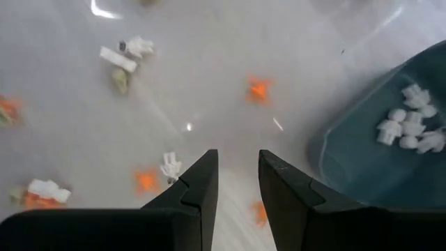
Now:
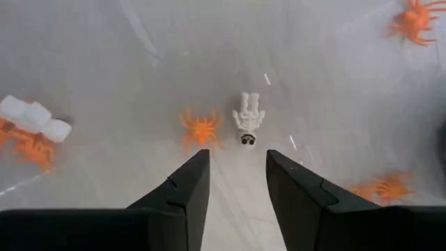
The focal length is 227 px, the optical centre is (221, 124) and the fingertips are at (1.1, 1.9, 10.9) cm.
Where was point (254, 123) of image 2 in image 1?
[174, 170]
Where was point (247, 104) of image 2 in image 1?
[167, 160]
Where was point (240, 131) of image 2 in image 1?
[166, 177]
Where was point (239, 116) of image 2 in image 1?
[163, 167]
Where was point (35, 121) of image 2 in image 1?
[49, 191]
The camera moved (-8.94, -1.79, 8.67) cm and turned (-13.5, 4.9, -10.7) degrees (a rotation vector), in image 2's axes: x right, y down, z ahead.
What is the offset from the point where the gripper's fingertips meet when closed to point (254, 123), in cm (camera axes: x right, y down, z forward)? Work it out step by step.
In image 1: (174, 170)
Lens distortion: small
With the camera's turn undone = (174, 170) rotated by (13.5, -4.9, 10.7) degrees = (151, 105)
Shift in x = 151 - 254 = -103 px
Pixels from centre = 151 - 221 = -70 px
Depth = (focal length × move right - pixels from centre × move ahead) / shift = (227 × (-8.94) - (-70) × 8.67) / (-103) = (-2029.38 - (-606.9)) / (-103) = -1422.48 / (-103) = 13.8 cm
Right of the camera = (x - centre x) × depth / focal length = (254 - 221) × 13.8 / 227 = 2.0 cm
Down from the camera = (y - centre y) × depth / focal length = (123 - 124) × 13.8 / 227 = -0.1 cm
From the fingertips = (right, down, depth) - fingertips = (2.0, -0.1, 13.8) - (1.1, 1.9, 10.9) = (0.9, -2.0, 2.9) cm
Between the fingers? no
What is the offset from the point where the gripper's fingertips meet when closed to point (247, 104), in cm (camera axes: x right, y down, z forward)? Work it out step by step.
In image 1: (167, 160)
Lens distortion: small
With the camera's turn undone = (167, 160) rotated by (13.5, -4.9, 10.7) degrees = (145, 94)
Shift in x = 145 - 247 = -102 px
Pixels from centre = 145 - 221 = -76 px
Depth = (focal length × move right - pixels from centre × move ahead) / shift = (227 × (-8.94) - (-76) × 8.67) / (-102) = (-2029.38 - (-658.92)) / (-102) = -1370.46 / (-102) = 13.4 cm
Right of the camera = (x - centre x) × depth / focal length = (247 - 221) × 13.4 / 227 = 1.5 cm
Down from the camera = (y - centre y) × depth / focal length = (104 - 124) × 13.4 / 227 = -1.2 cm
From the fingertips = (right, down, depth) - fingertips = (1.5, -1.2, 13.4) - (1.1, 1.9, 10.9) = (0.4, -3.1, 2.5) cm
Between the fingers? no
